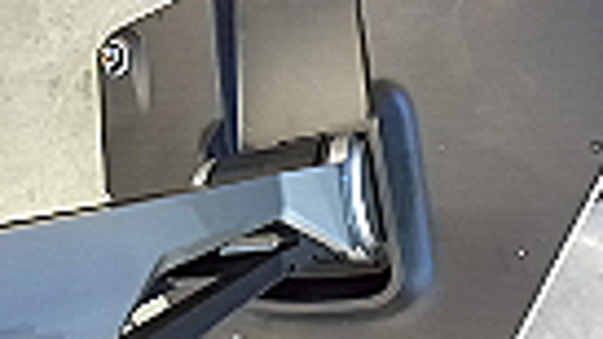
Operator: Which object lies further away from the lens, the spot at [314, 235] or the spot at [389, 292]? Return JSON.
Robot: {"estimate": "spot at [389, 292]"}
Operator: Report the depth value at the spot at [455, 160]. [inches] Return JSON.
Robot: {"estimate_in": 15}
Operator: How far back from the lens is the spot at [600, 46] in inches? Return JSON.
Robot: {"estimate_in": 13}
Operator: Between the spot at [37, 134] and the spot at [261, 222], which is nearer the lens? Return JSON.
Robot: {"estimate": "spot at [261, 222]"}
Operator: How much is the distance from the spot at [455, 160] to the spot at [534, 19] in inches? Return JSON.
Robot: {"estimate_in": 6}
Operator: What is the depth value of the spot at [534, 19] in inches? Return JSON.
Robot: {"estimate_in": 14}
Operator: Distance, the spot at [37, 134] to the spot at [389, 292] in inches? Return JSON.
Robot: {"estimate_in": 43}
